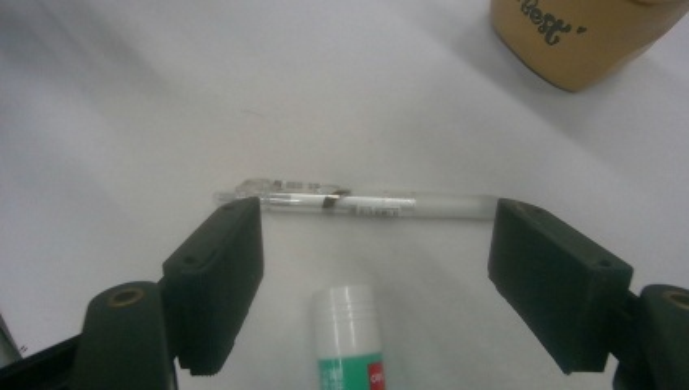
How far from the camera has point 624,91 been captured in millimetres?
195

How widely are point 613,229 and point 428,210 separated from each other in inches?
3.56

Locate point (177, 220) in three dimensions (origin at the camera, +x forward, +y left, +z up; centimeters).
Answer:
(17.7, 8.3, -1.3)

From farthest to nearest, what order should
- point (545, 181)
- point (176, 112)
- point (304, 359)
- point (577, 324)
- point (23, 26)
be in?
point (23, 26)
point (176, 112)
point (545, 181)
point (304, 359)
point (577, 324)

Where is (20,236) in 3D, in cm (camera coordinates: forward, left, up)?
(17.6, 16.2, -2.1)

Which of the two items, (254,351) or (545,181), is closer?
(254,351)

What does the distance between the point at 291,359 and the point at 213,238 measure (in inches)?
3.90

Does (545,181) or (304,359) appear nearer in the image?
(304,359)

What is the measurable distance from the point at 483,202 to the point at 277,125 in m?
0.114

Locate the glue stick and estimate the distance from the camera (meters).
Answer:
(350, 342), 0.130 meters

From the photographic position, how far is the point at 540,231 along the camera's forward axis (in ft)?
0.257

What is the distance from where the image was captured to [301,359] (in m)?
0.153

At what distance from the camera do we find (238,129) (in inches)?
7.64

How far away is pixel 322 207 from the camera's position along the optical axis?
0.169 metres

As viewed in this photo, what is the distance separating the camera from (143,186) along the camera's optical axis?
18.4 centimetres

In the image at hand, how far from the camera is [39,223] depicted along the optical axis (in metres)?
0.178

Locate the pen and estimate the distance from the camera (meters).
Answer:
[358,202], 0.167 meters

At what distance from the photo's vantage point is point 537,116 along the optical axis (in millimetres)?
191

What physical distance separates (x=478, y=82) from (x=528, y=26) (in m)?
0.035
